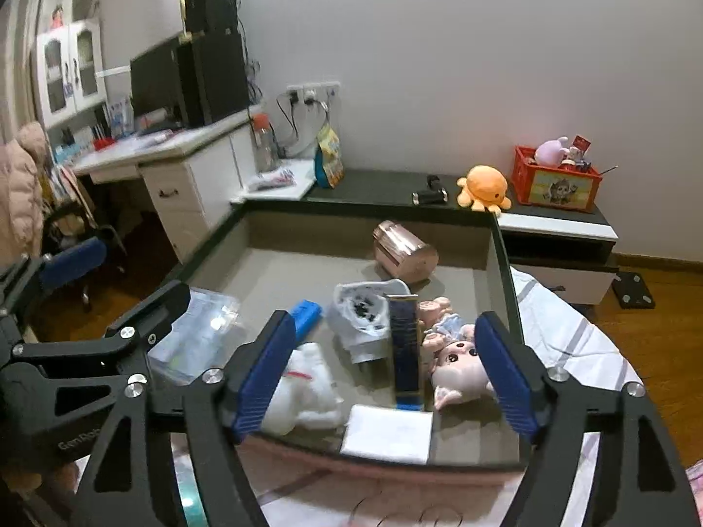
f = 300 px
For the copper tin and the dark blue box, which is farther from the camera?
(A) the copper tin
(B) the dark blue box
(A) the copper tin
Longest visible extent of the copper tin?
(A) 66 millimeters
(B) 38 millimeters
(A) 66 millimeters
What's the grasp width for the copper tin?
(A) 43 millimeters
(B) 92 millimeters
(A) 43 millimeters
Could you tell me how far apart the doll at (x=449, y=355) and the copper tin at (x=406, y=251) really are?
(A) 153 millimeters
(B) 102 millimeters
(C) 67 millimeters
(B) 102 millimeters
